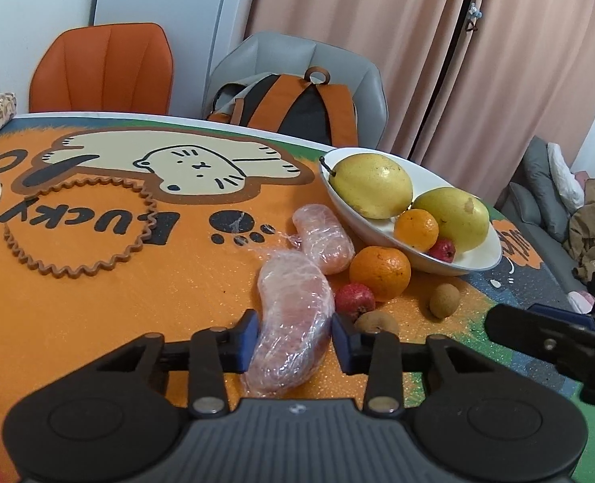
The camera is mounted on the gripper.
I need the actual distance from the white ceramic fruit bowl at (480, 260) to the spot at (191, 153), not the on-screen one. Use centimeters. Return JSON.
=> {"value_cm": 32.5}
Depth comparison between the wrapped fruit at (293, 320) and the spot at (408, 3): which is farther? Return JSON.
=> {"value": "spot at (408, 3)"}
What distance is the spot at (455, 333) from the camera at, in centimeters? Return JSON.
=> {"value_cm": 20.2}
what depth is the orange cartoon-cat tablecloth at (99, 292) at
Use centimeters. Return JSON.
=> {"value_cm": 15.3}
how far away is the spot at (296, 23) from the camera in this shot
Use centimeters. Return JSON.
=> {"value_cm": 112.0}
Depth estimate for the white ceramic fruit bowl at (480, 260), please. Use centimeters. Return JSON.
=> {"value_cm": 24.5}
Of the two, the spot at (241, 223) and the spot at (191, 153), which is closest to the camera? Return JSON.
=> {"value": "spot at (241, 223)"}
